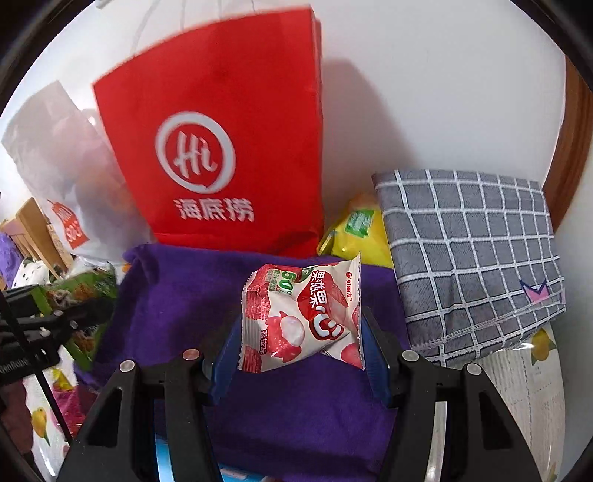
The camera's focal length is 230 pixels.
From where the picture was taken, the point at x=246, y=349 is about 10.1 centimeters away.
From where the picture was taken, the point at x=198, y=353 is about 6.9 centimeters away.
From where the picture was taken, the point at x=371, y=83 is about 21.8 centimeters away.
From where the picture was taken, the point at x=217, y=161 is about 18.1 centimeters away.
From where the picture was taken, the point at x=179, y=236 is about 26.4 centimeters away.
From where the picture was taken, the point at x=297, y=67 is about 12.2 centimeters away.
